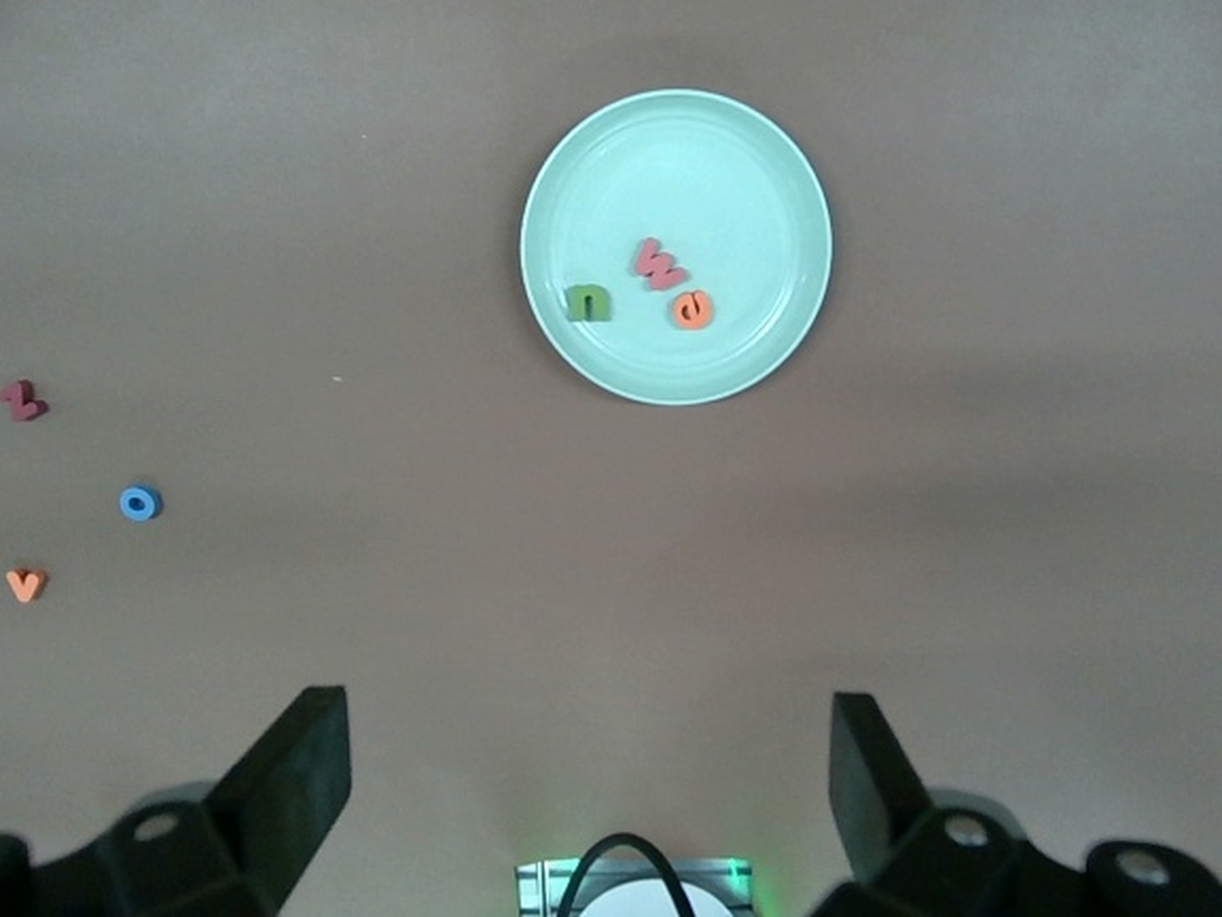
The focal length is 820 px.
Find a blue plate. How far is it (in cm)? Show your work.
Pixel: (685, 170)
Edge pixels: (676, 90), (676, 403)
Size in pixels = 403 - 90 = 313 px
True size: about 19.8 cm
Depth = focal length * true size / size in pixels = 820 * 19.8 / 313 = 51.9 cm
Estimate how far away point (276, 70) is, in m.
0.514
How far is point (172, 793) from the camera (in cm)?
66.1
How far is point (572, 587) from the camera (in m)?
0.613
